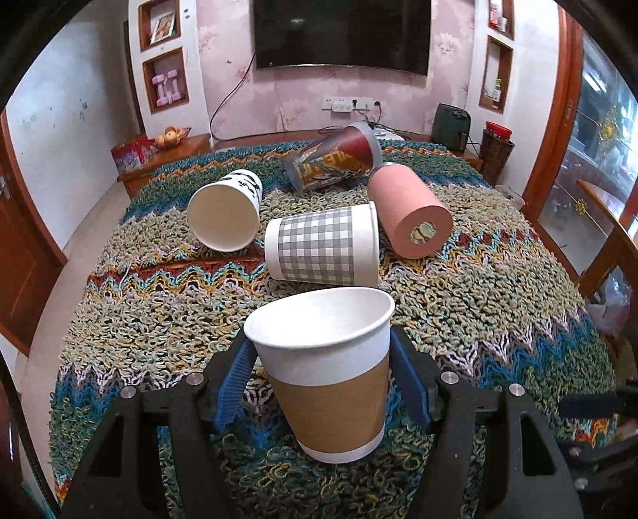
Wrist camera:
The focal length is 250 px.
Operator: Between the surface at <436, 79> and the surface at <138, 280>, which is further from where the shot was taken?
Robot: the surface at <436, 79>
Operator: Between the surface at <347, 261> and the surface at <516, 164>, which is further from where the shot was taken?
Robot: the surface at <516, 164>
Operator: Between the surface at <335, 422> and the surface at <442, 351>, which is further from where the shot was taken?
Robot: the surface at <442, 351>
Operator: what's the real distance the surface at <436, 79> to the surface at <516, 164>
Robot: 88.5 cm
